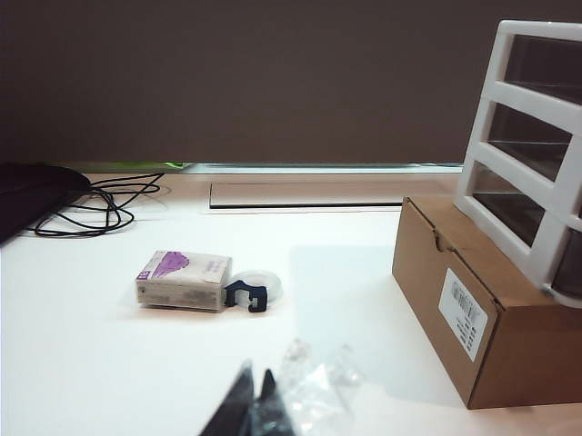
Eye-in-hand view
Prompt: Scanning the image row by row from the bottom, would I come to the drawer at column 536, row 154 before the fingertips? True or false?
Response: False.

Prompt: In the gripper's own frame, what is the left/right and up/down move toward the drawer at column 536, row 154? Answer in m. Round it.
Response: 0.19 right, 0.03 down

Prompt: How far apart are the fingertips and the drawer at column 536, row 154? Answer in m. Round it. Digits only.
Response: 0.30

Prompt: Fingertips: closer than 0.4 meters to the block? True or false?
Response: True.

